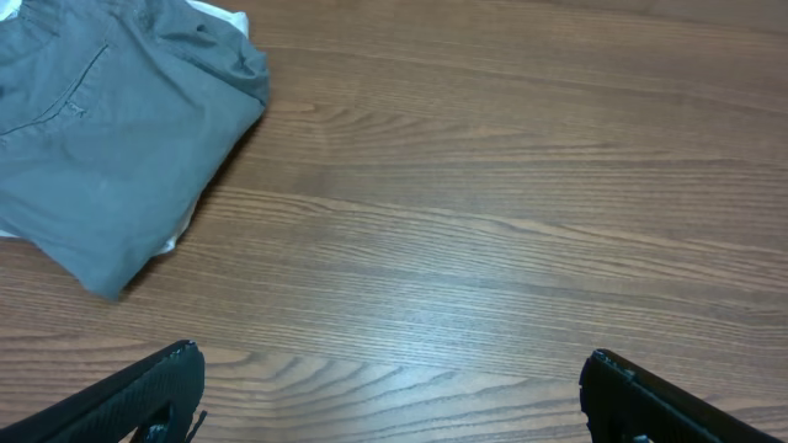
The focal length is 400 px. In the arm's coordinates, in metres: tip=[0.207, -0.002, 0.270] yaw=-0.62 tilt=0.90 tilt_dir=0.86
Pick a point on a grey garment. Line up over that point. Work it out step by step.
Grey garment: at (136, 75)
Spot straight below the gripper: (357, 395)
Gap right in the image ≈ -0.220 m
Gap up in the image ≈ 0.267 m
Image right, in the arm's axes = (cos(yaw), sin(yaw)) = (cos(-0.62), sin(-0.62)) = (0.814, -0.581)
Image up, in the arm's axes = (-sin(yaw), cos(yaw)) = (0.581, 0.814)
Move = gap right * image right + gap up * image up = -0.220 * (0.814, -0.581) + 0.267 * (0.581, 0.814) = (-0.024, 0.345) m
Target = tip + move = (0.207, -0.002) + (-0.024, 0.345) = (0.183, 0.343) m
Distance to move = sqrt((-0.024)^2 + 0.345^2) = 0.346 m
Lined up already (within 0.02 m)? 0.346 >= 0.02, so no
